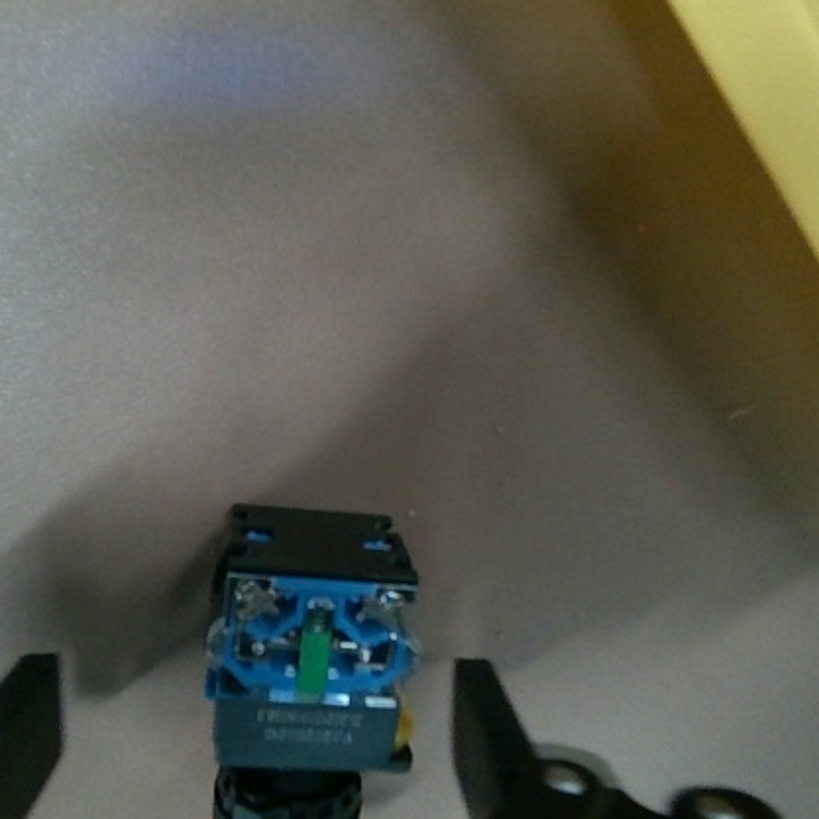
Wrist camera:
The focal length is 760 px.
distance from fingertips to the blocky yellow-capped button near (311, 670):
4.0 cm
